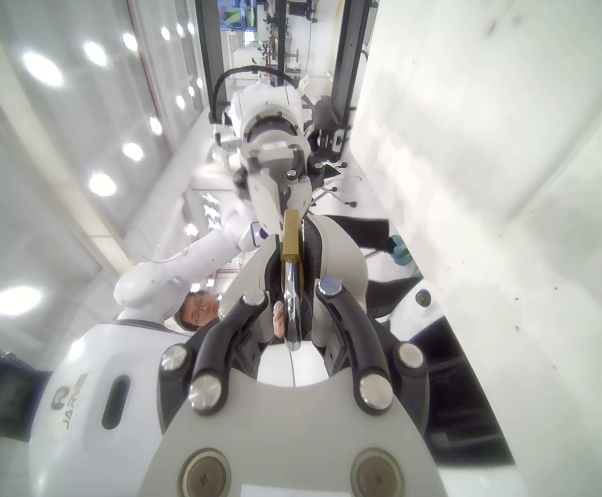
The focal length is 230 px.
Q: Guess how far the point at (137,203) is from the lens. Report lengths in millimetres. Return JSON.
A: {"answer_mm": 4241}
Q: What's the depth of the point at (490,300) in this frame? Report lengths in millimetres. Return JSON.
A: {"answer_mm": 178}
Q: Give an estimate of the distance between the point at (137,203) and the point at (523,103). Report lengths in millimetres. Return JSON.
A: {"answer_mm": 5243}
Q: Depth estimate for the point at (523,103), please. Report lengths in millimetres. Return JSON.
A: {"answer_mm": 143}
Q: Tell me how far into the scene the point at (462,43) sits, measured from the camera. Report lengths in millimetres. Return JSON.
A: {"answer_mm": 190}
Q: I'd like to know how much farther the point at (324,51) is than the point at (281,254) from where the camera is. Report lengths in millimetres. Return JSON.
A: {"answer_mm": 3524}
